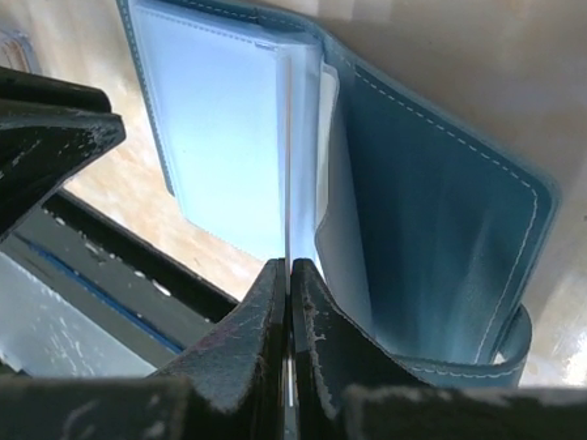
Question: whats closer to the camera the surface at [103, 129] or the surface at [220, 39]
Answer: The surface at [220, 39], by the look of it.

Question: When you look at this picture and think about how far things are from the camera, which would you say is nearer, the surface at [492, 358] or the surface at [569, 242]?
Answer: The surface at [569, 242] is nearer the lens.

Question: Is the surface at [11, 153] in front of the surface at [332, 315], as seen from the camera? Return a boolean.
Answer: False

